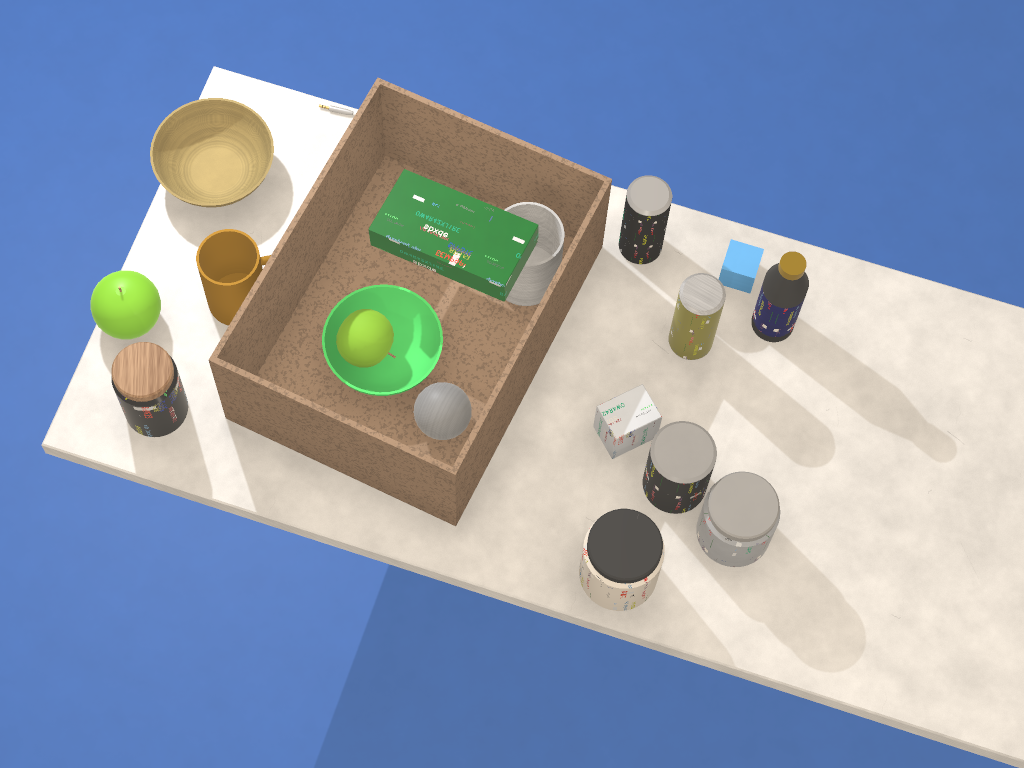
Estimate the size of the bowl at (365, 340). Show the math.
Real size ~ 14.0 cm
Edges: (322, 340), (442, 340)
Apparent size = 442 - 322 = 120 px
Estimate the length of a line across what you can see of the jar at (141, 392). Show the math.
Real size ~ 7.3 cm
Edges: (119, 402), (179, 376)
Apparent size = sqrt((179 - 119)**2 + (402 - 376)**2) = 65 px
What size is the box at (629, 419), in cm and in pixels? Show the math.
Real size ~ 7.6 cm
Edges: (598, 435), (656, 407)
Apparent size = sqrt((656 - 598)**2 + (435 - 407)**2) = 64 px
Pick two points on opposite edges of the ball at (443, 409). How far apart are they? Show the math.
Real size ~ 6.5 cm
Edges: (422, 431), (462, 391)
Apparent size = sqrt((462 - 422)**2 + (431 - 391)**2) = 57 px
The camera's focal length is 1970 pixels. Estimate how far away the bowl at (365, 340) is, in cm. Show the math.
Distance from the camera = focal length * real size / apparent size = 1970 * 14.0 / 120 = 229.8 cm
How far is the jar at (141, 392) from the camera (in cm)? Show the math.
Distance from the camera = focal length * real size / apparent size = 1970 * 7.3 / 65 = 221.2 cm
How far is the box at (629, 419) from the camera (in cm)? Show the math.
Distance from the camera = focal length * real size / apparent size = 1970 * 7.6 / 64 = 233.9 cm
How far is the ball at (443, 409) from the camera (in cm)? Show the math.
Distance from the camera = focal length * real size / apparent size = 1970 * 6.5 / 57 = 224.6 cm
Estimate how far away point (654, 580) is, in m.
2.16
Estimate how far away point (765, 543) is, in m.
2.18
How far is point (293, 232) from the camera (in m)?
2.21
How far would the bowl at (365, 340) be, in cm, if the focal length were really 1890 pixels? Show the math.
Distance from the camera = focal length * real size / apparent size = 1890 * 14.0 / 120 = 220.5 cm
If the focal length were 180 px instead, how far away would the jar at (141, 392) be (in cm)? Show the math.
Distance from the camera = focal length * real size / apparent size = 180 * 7.3 / 65 = 20.2 cm
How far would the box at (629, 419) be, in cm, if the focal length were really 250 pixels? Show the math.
Distance from the camera = focal length * real size / apparent size = 250 * 7.6 / 64 = 29.7 cm
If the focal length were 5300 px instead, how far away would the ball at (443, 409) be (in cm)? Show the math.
Distance from the camera = focal length * real size / apparent size = 5300 * 6.5 / 57 = 604.4 cm
